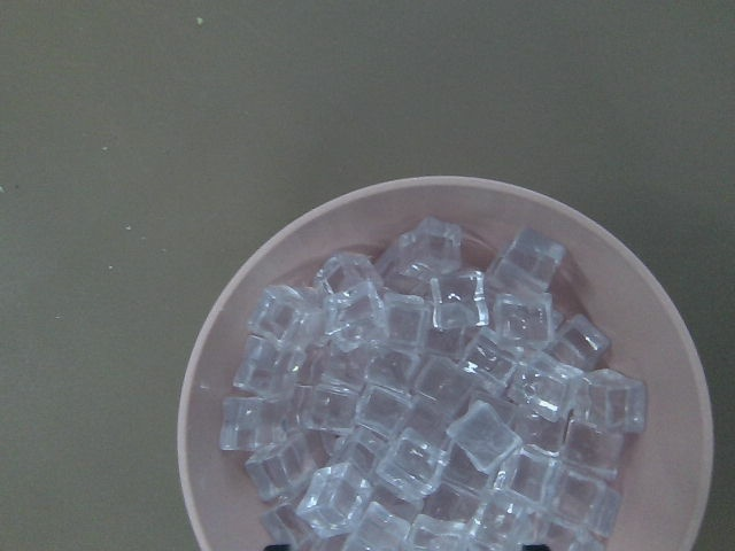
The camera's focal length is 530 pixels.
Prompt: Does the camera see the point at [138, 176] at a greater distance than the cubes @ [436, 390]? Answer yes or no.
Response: yes

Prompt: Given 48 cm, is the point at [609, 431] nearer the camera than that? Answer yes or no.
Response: yes

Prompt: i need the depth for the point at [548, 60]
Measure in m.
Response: 0.296 m

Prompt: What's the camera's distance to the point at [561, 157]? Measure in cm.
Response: 29.5 cm

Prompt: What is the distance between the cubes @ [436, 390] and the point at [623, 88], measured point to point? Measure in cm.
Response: 19.6 cm

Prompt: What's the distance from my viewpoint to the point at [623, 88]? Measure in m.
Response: 0.293 m

